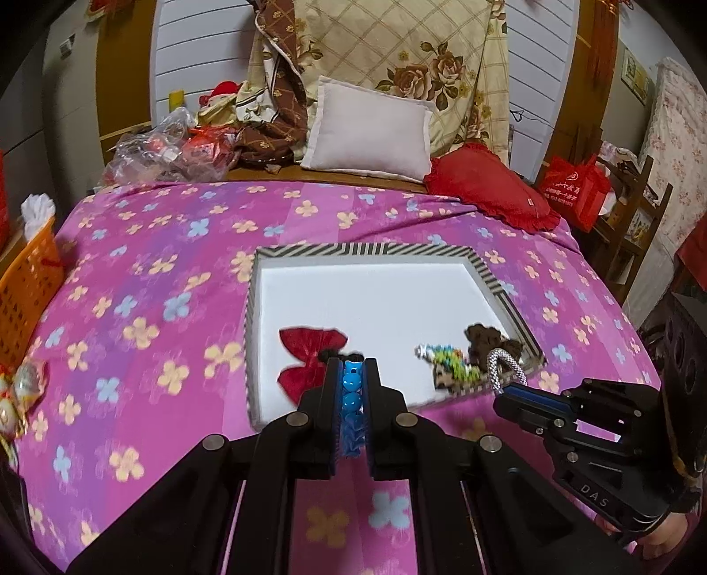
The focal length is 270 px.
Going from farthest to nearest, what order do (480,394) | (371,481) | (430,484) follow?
(480,394) → (371,481) → (430,484)

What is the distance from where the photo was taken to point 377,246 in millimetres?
372

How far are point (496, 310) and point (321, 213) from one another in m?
0.34

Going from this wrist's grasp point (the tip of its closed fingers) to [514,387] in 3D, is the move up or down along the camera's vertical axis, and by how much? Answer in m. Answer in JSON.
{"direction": "down", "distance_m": 0.027}

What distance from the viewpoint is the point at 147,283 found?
30.9 cm

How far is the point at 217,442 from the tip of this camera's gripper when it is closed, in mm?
77

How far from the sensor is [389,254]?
0.39 metres

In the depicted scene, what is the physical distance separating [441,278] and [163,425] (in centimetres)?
40.1

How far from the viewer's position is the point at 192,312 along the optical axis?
288 millimetres

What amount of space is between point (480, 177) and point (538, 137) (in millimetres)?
684

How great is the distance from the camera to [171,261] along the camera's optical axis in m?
0.35

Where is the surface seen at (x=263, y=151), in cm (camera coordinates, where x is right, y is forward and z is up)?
(-25.9, 66.7, 41.4)

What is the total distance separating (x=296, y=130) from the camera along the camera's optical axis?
695 mm

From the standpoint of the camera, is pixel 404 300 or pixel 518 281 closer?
pixel 404 300

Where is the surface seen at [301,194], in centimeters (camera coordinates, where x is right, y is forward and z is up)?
(-10.9, 53.2, 21.4)

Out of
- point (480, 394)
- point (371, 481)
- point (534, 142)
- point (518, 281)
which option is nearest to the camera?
point (371, 481)

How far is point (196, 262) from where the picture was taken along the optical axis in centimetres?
35.3

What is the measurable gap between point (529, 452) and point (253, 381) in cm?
30.0

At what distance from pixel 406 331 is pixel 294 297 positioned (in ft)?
0.46

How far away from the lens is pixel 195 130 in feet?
2.04

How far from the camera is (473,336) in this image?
0.30 meters

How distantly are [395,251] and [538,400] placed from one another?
0.29 metres

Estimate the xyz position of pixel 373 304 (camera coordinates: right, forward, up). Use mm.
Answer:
(24, 337, -10)

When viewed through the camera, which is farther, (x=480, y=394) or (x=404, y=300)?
(x=404, y=300)

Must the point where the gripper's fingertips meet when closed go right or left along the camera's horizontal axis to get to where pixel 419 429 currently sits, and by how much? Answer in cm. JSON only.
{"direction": "right", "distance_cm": 2.0}

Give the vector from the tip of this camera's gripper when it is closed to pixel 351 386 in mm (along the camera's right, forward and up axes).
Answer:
(-1, -16, -4)
